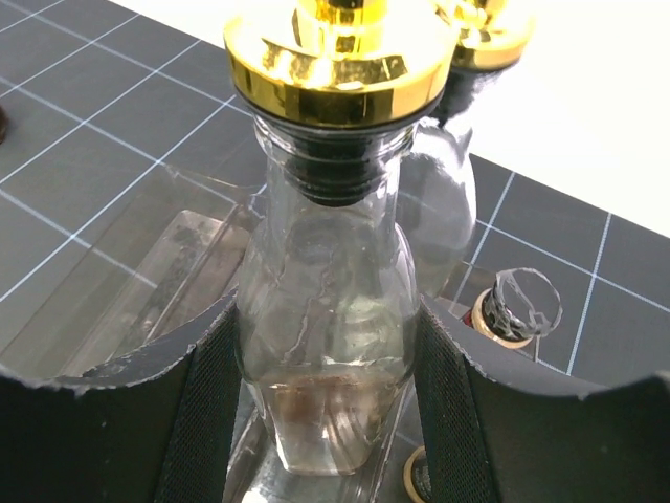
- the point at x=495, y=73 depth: 10.9 cm
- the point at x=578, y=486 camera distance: 4.7 cm
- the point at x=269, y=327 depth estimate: 10.5 cm
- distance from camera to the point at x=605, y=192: 42.2 cm
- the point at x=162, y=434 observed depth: 6.8 cm
